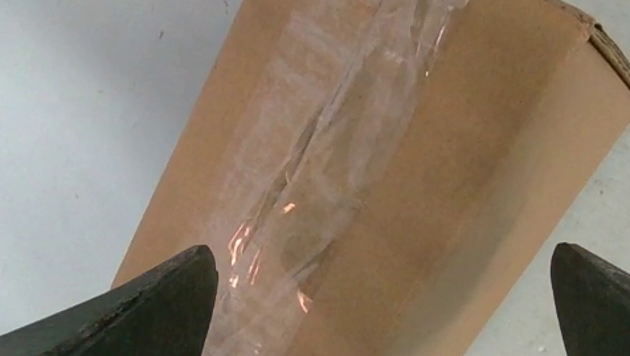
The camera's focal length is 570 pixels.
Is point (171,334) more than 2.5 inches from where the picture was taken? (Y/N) Y
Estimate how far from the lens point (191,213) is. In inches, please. Approx. 7.4 inches
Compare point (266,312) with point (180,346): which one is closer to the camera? Point (180,346)
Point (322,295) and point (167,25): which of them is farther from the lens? Point (167,25)
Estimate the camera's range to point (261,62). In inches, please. Approx. 6.7 inches
